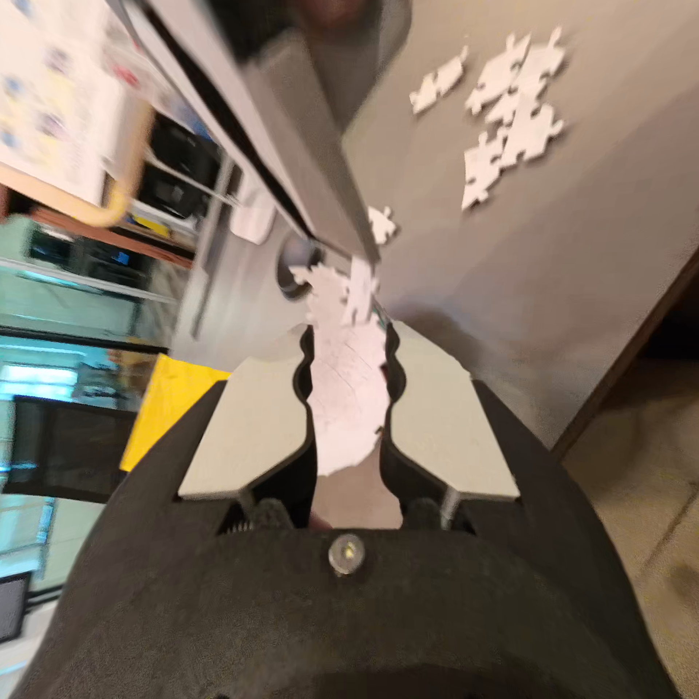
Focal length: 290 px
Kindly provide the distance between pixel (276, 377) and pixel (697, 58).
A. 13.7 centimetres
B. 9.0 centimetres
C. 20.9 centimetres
C
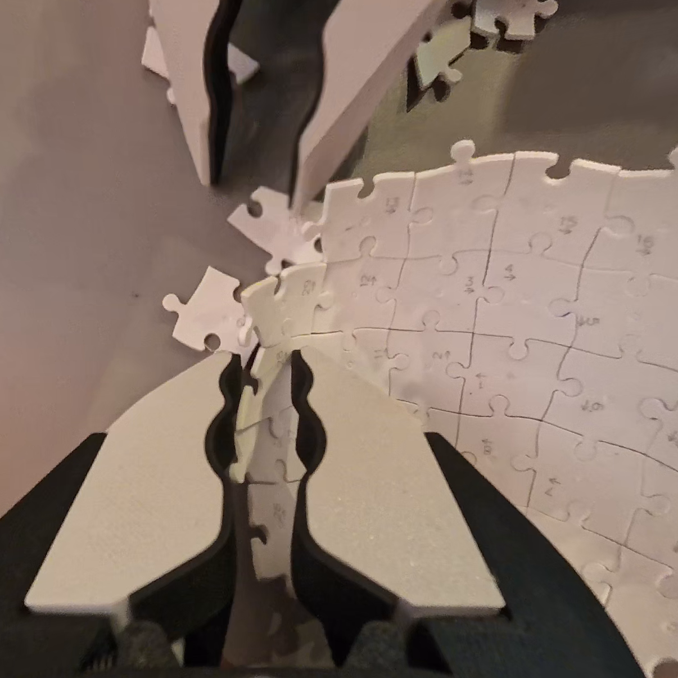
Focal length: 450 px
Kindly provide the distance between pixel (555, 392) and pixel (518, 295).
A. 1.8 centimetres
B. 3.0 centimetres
B
